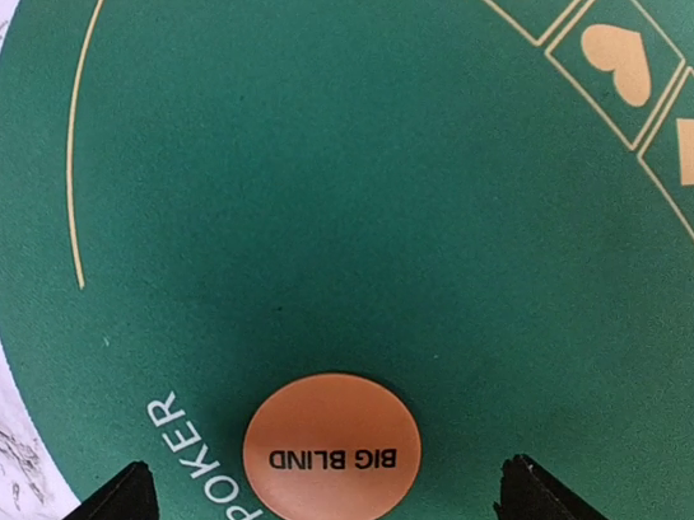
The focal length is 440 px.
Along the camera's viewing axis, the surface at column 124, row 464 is 11cm out.
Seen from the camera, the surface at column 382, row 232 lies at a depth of 11cm.
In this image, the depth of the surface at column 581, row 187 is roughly 12cm.
